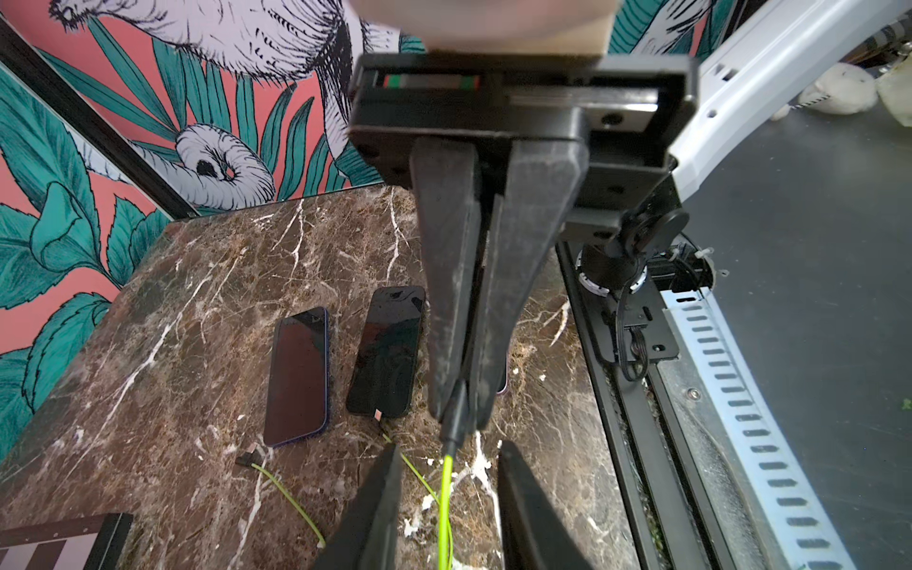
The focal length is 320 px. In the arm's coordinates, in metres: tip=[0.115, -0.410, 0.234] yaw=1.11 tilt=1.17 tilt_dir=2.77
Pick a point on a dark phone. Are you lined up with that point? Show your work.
Dark phone: at (299, 369)
Going straight down, the gripper lands at: (508, 521)
Error right in the image ≈ -0.223 m
Error up in the image ≈ 0.139 m
Image right, in the arm's axes = (cos(yaw), sin(yaw)) = (cos(1.11), sin(1.11)) = (0.445, 0.896)
Image up, in the arm's axes = (-sin(yaw), cos(yaw)) = (-0.896, 0.445)
Move = error right * image right + error up * image up = -0.223 * (0.445, 0.896) + 0.139 * (-0.896, 0.445) = (-0.224, -0.138) m
Target = tip + move = (0.115, -0.410) + (-0.224, -0.138) = (-0.109, -0.548) m
Length of the move = sqrt((-0.224)^2 + (-0.138)^2) = 0.263 m
Lined up (within 0.02 m)? 0.263 >= 0.02, so no
